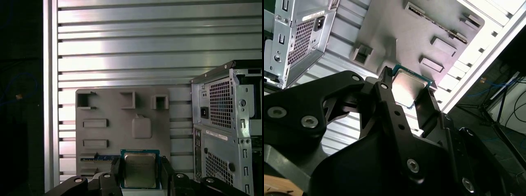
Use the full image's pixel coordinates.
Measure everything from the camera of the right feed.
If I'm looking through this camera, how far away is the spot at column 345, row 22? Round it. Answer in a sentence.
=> Along the camera's viewing axis, the spot at column 345, row 22 is 33 cm out.
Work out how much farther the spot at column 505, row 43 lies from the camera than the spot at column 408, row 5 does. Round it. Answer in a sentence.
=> Along the optical axis, the spot at column 505, row 43 lies beyond the spot at column 408, row 5 by 7 cm.
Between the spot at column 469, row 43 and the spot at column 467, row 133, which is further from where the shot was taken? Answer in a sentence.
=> As for the spot at column 467, row 133 and the spot at column 469, row 43, the farther away is the spot at column 469, row 43.
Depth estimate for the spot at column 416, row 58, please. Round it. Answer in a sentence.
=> The camera sees the spot at column 416, row 58 at a depth of 36 cm.
